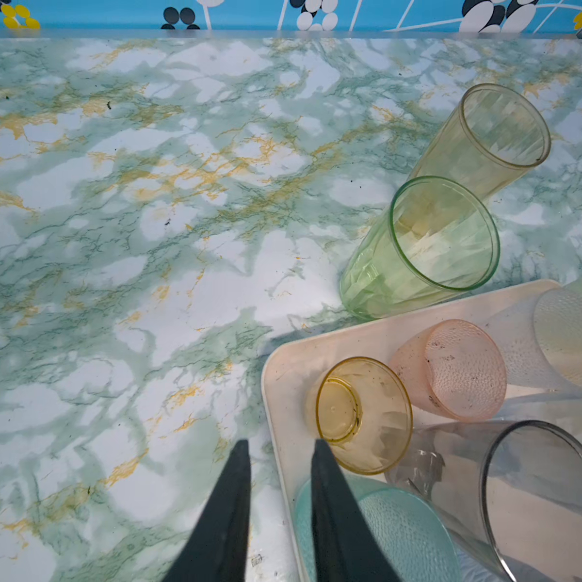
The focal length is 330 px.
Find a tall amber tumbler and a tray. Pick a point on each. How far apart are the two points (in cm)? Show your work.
Tall amber tumbler: at (516, 134), depth ≈ 29.8 cm
Tray: at (296, 364), depth ≈ 31.4 cm
Offset across the image ≈ 28.2 cm
Depth offset = 31.4 - 29.8 = 1.6 cm
Distance = sqrt(offset across the image^2 + depth offset^2) = sqrt(28.2^2 + 1.6^2) = 28.2 cm
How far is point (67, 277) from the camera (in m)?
0.31
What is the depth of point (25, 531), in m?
0.24
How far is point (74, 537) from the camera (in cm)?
24.7
